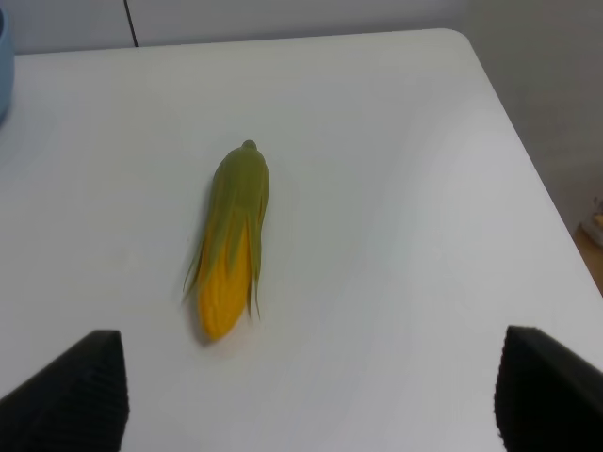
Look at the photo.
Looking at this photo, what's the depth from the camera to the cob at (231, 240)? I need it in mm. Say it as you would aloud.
Four hundred thirty millimetres.
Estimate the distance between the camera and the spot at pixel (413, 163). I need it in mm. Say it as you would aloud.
Five hundred thirty-nine millimetres.
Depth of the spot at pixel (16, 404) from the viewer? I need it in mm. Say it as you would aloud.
Eighty-seven millimetres.
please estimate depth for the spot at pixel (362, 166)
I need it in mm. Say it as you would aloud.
Five hundred thirty-eight millimetres.
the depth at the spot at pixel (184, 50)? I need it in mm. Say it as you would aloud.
Six hundred sixty millimetres.
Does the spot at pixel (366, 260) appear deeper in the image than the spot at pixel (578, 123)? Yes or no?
No.
